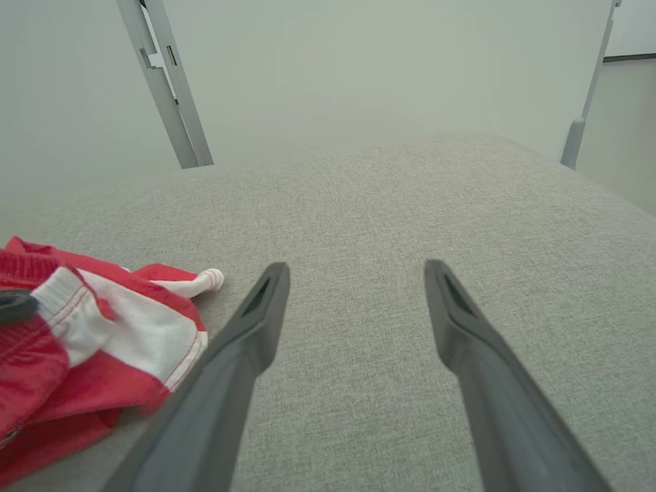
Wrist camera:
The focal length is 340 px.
What's the 3D distance the spot at (430, 157) to the spot at (603, 357)? Use a full sentence.
The spot at (603, 357) lies at a distance from the spot at (430, 157) of about 29.4 centimetres.
Need depth of the spot at (334, 335) from the camera. Use a full sentence.
Looking through the camera, the spot at (334, 335) is about 21.2 centimetres away.
Estimate the camera's range to the garment near (8, 354). Use a full sentence.
The estimated depth of the garment near (8, 354) from the camera is 13.5 centimetres.
If you measured straight from the spot at (648, 96) to the garment near (8, 354) with a ruler, what would you get? Use a full sentence.
In the real scene, the spot at (648, 96) and the garment near (8, 354) are separated by 312.7 centimetres, point to point.
From where this photo was taken, how far away is the spot at (648, 96)? Use a full sentence.
The camera is separated from the spot at (648, 96) by 204.5 centimetres.
